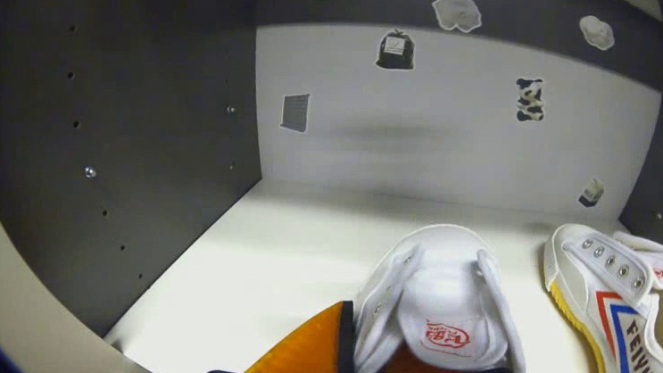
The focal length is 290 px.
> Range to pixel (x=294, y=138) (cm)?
Around 32.9 cm.
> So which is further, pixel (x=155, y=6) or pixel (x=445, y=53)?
Pixel (x=445, y=53).
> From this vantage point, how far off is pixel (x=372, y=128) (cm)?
Around 30.5 cm.
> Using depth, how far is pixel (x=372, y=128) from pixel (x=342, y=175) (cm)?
Around 7.7 cm.
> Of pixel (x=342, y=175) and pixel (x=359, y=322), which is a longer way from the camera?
Pixel (x=342, y=175).
